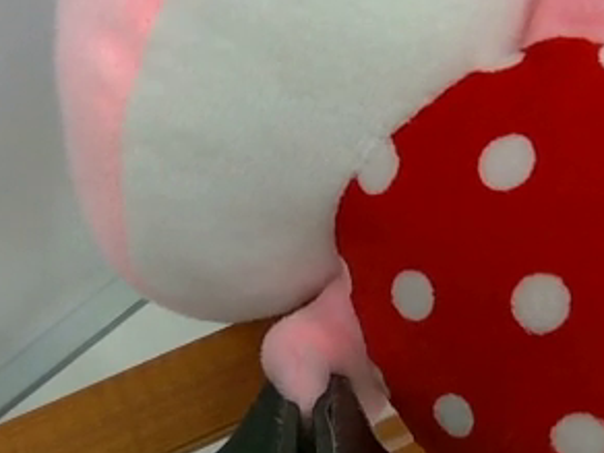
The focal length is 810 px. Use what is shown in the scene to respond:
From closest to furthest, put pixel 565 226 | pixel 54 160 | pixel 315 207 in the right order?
pixel 565 226 < pixel 315 207 < pixel 54 160

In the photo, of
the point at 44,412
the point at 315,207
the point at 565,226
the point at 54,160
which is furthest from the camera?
the point at 54,160

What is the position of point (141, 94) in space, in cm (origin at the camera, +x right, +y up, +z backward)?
(-2.4, 1.9, -12.1)

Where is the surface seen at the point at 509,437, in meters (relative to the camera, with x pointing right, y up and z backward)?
(0.029, -0.029, -0.110)

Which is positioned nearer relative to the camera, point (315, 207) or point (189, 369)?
point (315, 207)

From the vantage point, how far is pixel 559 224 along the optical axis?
0.349 feet

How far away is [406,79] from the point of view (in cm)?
11.8

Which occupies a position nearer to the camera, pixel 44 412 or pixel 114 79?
pixel 114 79

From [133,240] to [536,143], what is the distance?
0.066 metres

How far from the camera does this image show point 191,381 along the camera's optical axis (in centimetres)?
16.1

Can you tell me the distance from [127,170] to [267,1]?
0.111ft

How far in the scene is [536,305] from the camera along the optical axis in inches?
4.20

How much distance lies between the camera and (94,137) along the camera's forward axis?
4.98 inches

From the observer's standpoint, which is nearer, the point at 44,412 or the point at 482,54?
the point at 482,54

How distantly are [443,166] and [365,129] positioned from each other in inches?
0.52

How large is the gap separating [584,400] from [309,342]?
1.86 inches

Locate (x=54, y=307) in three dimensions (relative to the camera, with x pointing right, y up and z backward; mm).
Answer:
(-143, -47, -465)

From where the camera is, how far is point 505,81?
4.56 inches

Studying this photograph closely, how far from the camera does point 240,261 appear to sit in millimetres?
134

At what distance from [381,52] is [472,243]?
30mm

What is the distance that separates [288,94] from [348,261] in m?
0.028

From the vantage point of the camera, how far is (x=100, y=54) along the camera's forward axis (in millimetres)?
121

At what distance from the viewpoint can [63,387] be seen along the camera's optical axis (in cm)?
44.4
